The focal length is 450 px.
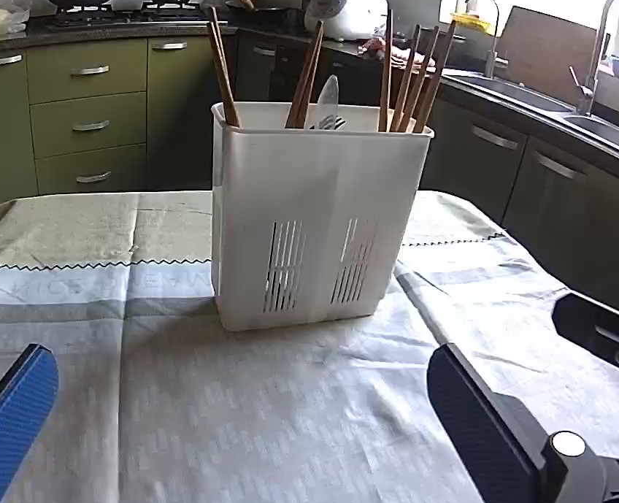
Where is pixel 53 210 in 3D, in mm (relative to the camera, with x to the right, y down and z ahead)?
(-280, -43, 436)

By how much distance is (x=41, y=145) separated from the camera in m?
1.441

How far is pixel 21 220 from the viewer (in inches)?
15.98

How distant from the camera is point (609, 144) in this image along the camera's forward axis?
80.0cm

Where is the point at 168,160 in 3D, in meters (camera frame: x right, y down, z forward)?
(-0.600, -0.390, 1.828)

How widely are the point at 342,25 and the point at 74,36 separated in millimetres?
974

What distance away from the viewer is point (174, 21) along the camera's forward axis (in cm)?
157.4

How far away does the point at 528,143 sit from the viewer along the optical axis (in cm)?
90.5

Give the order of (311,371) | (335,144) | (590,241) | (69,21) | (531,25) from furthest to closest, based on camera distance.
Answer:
(69,21)
(531,25)
(590,241)
(311,371)
(335,144)

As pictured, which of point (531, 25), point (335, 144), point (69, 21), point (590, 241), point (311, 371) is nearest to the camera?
point (335, 144)

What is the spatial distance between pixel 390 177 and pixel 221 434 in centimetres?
19.6

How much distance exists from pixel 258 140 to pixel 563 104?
1.336 m

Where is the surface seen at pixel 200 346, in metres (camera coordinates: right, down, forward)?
(-0.077, 0.069, 0.314)

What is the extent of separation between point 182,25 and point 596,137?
4.869 feet

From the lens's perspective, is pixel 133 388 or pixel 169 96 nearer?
pixel 133 388

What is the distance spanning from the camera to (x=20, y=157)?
1.409m

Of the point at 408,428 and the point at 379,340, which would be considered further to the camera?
the point at 379,340

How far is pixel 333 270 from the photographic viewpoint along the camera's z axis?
12.85 inches

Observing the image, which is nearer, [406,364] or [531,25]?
[406,364]

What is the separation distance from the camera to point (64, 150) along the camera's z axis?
1.514 meters

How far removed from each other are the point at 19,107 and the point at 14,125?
0.070 metres

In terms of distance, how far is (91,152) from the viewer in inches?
62.44

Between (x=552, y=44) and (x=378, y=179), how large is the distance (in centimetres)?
137.2
